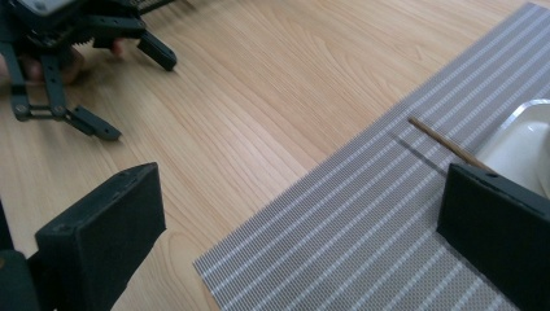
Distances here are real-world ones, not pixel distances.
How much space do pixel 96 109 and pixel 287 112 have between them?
0.19 metres

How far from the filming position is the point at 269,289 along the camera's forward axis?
18.2 centimetres

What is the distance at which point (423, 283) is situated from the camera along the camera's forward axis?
17.7cm

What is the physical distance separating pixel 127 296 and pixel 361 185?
181 millimetres

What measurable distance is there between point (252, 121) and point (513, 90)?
23.7cm

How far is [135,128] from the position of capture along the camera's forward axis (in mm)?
262

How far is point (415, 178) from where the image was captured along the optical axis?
0.704 feet

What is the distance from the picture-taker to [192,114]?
0.871ft

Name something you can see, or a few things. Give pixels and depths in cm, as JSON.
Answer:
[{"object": "mat", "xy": [362, 227], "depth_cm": 19.8}, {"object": "thin wooden chopstick", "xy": [448, 143], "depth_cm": 22.6}]

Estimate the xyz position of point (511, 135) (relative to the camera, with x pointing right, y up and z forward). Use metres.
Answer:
(0.192, 0.017, 0.225)

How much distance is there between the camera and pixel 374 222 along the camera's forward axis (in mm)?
199

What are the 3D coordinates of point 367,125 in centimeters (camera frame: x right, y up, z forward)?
(8.1, 2.7, 24.4)

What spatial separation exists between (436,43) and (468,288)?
0.24 meters

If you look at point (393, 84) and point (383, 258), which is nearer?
point (383, 258)

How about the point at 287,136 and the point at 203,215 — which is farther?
the point at 287,136

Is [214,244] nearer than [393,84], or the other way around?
[214,244]

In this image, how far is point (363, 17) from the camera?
12.80 inches

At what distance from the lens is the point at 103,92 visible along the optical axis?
11.48 inches
